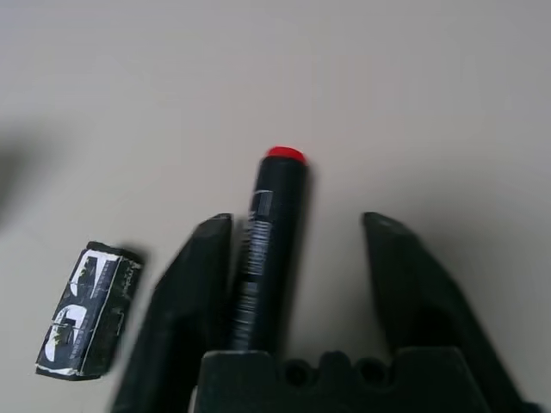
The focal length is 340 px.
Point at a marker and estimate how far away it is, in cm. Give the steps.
Position in the image: (278, 195)
Endpoints: (242, 245), (291, 254)
Apparent span = sqrt((291 - 242)**2 + (254 - 245)**2) = 50 px
True span ~ 1.7 cm
Distance from the camera = focal length * true span / apparent span = 340 * 1.7 / 50 = 11.6 cm
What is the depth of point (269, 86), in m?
0.15
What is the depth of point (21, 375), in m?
0.11
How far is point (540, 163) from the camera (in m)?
0.12
